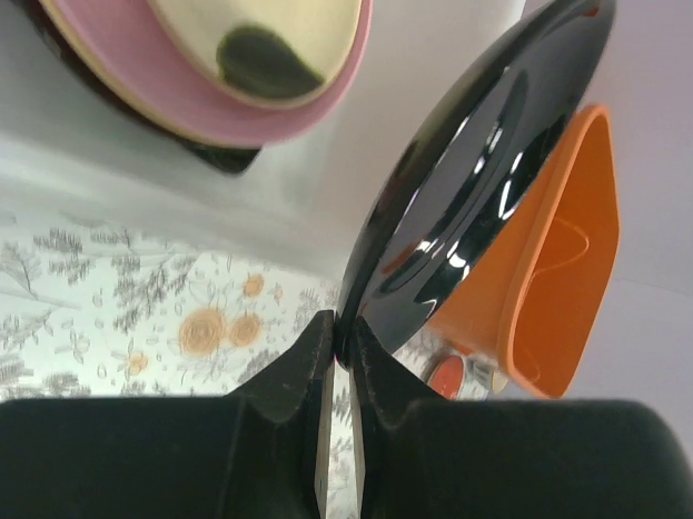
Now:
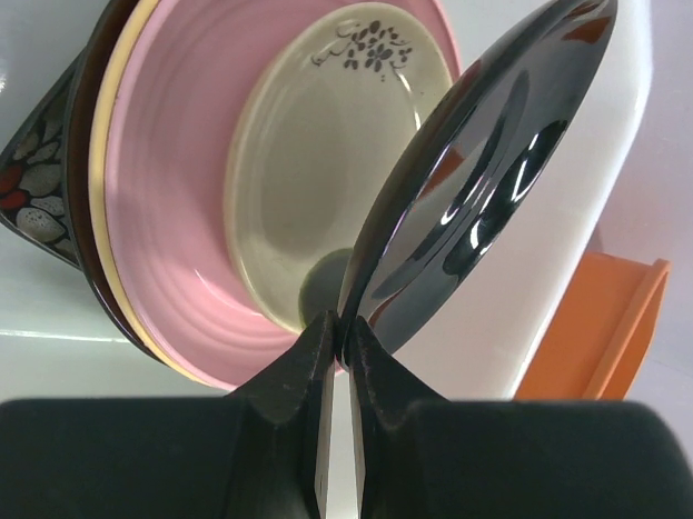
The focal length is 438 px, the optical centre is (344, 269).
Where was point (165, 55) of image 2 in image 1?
out of view
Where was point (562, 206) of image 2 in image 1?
[480, 27]
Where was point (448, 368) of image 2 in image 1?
hidden
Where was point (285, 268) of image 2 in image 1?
[197, 15]
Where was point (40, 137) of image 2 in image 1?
out of view
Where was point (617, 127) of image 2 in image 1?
out of view
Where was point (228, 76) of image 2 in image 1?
out of view
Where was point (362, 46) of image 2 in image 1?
out of view
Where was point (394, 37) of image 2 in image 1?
out of view
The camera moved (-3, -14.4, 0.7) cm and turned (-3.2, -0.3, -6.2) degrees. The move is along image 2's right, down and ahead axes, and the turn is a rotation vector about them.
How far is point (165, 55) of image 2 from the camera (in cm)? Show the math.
Same point in image 1: out of view, so can't triangulate
Depth by eye ≈ 13.2 cm
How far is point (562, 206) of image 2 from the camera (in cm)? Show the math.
Same point in image 1: (480, 27)
Lens distortion: small
With the camera's turn undone = (480, 27) rotated by (3.2, 0.3, 6.2) degrees = (515, 11)
Disparity in y = 11 − 206 = -195 px
Pixels from centre = 11 − 269 = -258 px
Depth = (focal length × move down − pixels from centre × move ahead) / disparity = (438 × (-14.4) − (-258) × 0.7) / (-195) = (-6307.2 − (-180.6)) / (-195) = -6126.6 / (-195) = 31.4 cm
